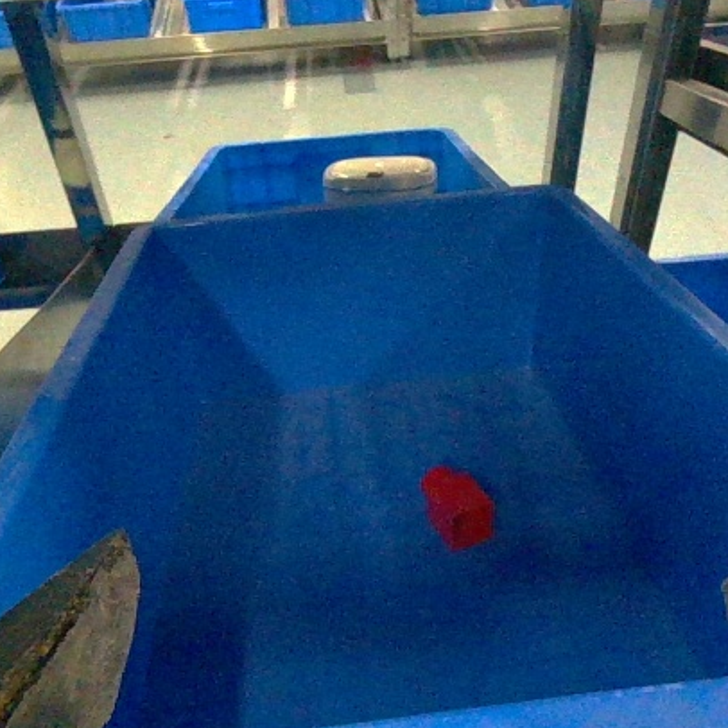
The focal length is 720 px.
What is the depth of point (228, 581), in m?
0.478
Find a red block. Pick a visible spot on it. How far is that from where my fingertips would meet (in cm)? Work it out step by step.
Where the fingertips would meet: at (434, 559), depth ≈ 10.1 cm
Red block: at (459, 504), depth ≈ 47.8 cm
Forward = object depth - fingertip depth = 47.8 - 10.1 = 37.7 cm
Right of the fingertips ≈ 5.0 cm
Down from the fingertips ≈ 4.9 cm
Distance = sqrt(forward^2 + right^2 + down^2) = sqrt(37.7^2 + 5.0^2 + 4.9^2) = 38.3 cm
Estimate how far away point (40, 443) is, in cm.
32.5
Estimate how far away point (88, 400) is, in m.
0.383
